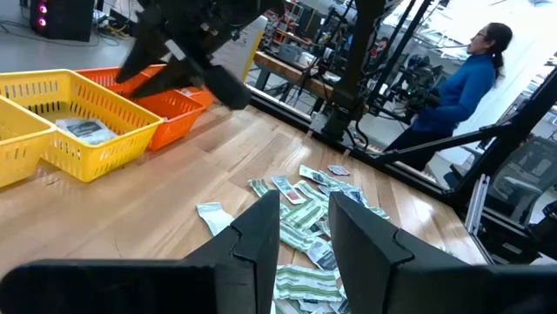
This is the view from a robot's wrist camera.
left shift needed to align gripper with the yellow slotted plastic tray at pixel <30, 142>?
yep
What advance is still needed to bring the fingertips level with the yellow slotted plastic tray at pixel <30, 142>?
about 5.3 inches
